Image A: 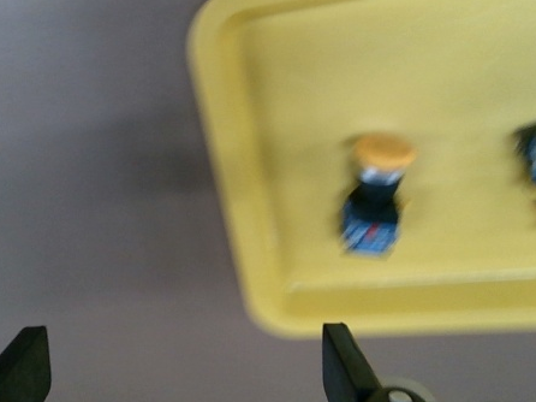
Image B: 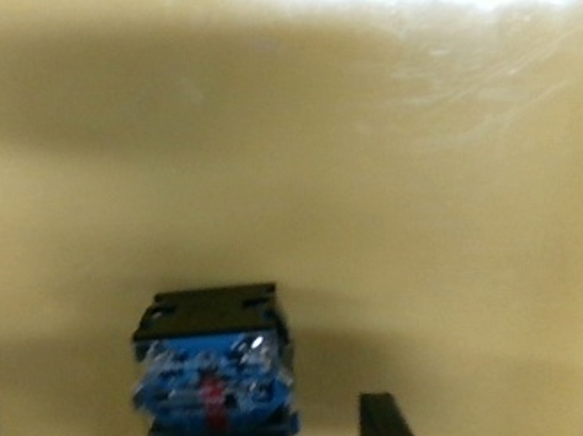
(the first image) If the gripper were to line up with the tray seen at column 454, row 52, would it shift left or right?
Right

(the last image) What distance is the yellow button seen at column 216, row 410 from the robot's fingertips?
15 mm

